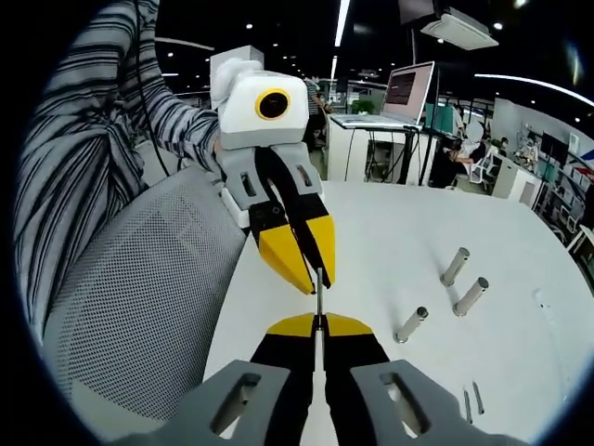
what is distance of pixel 191,250 to the camera
Reply in plain English.
=> About 23.5 cm.
Determine whether pixel 251,190 or pixel 447,268 is closer to the camera. Reply in plain English.
=> Pixel 251,190 is in front.
Is it pixel 472,255 or pixel 213,86 that's closer to the camera? Reply in plain English.
=> Pixel 213,86, it seems.
